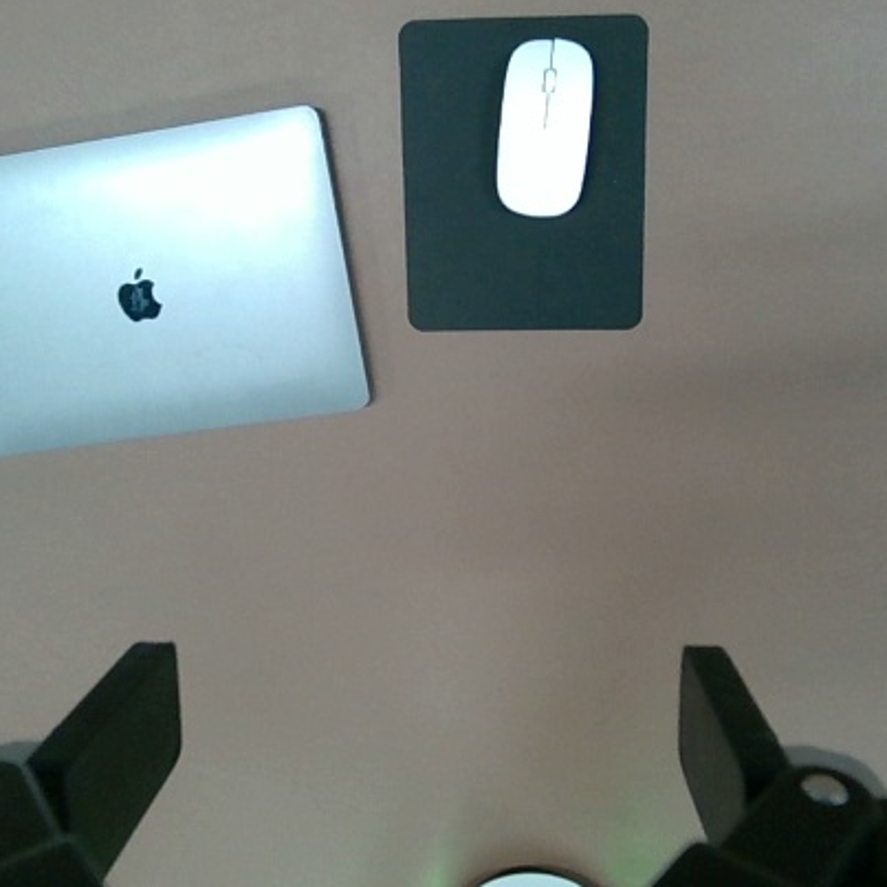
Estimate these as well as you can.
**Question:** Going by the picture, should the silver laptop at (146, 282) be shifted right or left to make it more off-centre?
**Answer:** Left.

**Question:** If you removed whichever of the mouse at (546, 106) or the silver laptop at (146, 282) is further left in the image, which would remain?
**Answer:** The mouse.

